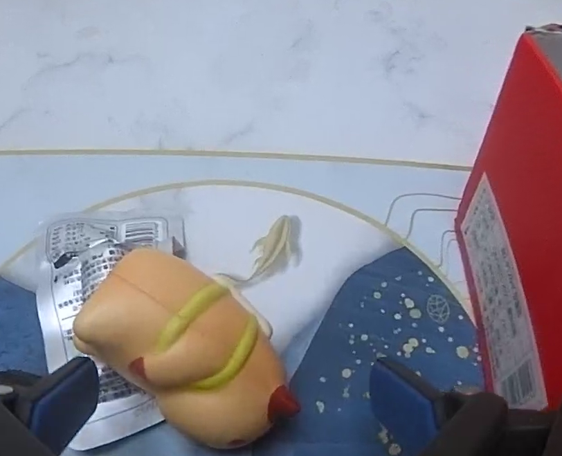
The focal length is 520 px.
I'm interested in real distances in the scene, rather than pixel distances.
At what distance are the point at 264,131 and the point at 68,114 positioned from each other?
11.9cm

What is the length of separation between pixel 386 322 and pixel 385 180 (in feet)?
0.262

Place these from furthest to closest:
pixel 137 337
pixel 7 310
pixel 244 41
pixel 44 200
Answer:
pixel 244 41 > pixel 44 200 > pixel 7 310 > pixel 137 337

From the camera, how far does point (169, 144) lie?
0.886ft

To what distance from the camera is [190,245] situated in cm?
23.0

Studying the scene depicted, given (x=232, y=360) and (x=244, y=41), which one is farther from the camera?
(x=244, y=41)

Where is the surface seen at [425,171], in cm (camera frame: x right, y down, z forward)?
(7.6, -2.9, 26.2)

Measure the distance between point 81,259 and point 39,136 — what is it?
0.111 m

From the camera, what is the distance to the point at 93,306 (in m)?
0.148

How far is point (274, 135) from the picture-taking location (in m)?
0.275

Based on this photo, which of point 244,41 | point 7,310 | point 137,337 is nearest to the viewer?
point 137,337

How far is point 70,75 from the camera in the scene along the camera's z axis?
0.312 metres

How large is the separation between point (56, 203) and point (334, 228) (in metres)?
0.139

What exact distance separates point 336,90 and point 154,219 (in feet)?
0.454

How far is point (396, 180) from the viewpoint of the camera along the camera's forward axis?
0.846ft

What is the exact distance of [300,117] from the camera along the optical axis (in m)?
0.285

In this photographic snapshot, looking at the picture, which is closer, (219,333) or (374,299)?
(219,333)

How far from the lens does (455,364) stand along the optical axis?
7.77 inches

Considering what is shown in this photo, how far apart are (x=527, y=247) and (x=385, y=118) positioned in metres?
0.143

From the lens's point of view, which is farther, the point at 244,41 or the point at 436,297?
the point at 244,41

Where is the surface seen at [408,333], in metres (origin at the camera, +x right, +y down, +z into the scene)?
(0.053, 0.043, 0.206)

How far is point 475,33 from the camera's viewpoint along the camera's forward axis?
13.92 inches

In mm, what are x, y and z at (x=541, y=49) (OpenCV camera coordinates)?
(94, -64, 160)
